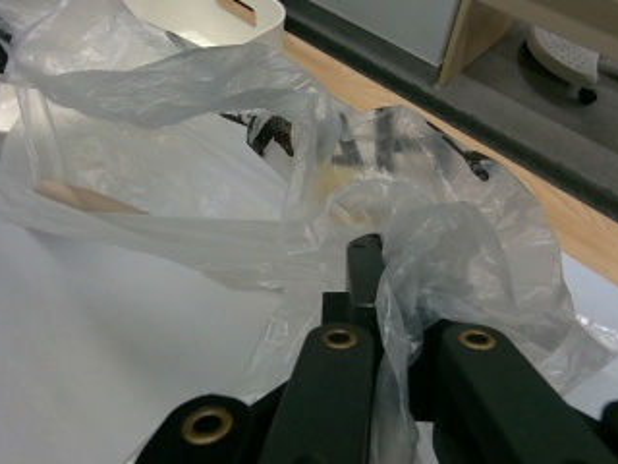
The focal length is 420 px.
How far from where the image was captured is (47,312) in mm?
319

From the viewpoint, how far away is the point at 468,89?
1.529 meters

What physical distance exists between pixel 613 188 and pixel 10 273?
150.4cm

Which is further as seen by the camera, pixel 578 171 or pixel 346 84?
pixel 578 171

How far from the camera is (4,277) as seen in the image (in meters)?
0.336

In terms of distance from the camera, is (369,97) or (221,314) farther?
(369,97)

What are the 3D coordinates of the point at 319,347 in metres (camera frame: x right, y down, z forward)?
(0.002, 0.018, 0.066)

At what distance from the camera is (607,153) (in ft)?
4.398

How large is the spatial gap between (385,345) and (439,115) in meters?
1.499

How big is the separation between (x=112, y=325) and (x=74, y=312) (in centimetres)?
3.2

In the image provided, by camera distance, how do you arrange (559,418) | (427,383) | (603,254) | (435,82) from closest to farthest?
(559,418), (427,383), (603,254), (435,82)

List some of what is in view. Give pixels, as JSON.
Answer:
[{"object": "light stick", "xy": [85, 198]}]

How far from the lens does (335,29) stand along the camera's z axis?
1713 mm

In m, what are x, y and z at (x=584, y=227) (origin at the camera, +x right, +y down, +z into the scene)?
(0.280, -0.005, 0.404)

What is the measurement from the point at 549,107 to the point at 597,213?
1.298 m

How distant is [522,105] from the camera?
58.42 inches

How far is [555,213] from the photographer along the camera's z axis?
413 mm

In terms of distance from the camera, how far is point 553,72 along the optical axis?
1.533 m
